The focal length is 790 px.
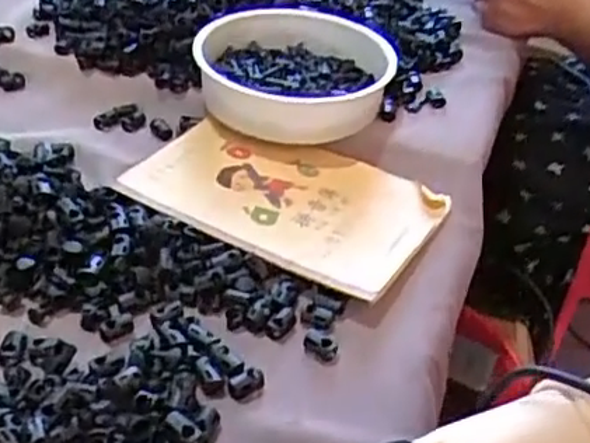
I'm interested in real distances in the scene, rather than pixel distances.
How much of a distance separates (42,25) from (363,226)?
1.231 ft

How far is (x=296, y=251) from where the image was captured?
20.68 inches

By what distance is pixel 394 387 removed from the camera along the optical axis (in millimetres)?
456

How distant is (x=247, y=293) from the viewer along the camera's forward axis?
492 mm

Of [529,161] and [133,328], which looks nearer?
[133,328]

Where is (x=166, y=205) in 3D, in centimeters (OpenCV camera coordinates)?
(-9.0, -1.1, 55.0)

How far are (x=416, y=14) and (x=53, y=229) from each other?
1.584 feet

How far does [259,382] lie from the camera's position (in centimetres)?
44.2

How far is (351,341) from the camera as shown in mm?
481

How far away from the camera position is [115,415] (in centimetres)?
40.0

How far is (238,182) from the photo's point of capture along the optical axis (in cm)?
58.3

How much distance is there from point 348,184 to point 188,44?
200mm

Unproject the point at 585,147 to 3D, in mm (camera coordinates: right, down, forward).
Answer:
(316, -80, 860)

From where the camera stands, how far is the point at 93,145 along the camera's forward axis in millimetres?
624

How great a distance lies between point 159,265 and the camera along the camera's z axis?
495 millimetres

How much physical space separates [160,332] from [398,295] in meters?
0.16

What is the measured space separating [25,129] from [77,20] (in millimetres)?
136

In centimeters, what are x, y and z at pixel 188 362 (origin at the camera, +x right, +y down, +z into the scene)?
(-6.0, 7.9, 44.1)

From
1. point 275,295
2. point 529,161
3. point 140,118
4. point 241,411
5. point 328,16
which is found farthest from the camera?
point 529,161

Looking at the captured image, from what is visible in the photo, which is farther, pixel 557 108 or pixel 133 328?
pixel 557 108

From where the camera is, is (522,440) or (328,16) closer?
(522,440)

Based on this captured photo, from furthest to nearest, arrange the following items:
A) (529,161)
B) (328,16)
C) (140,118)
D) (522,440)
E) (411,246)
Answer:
(529,161) → (328,16) → (140,118) → (411,246) → (522,440)

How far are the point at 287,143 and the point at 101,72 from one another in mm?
182
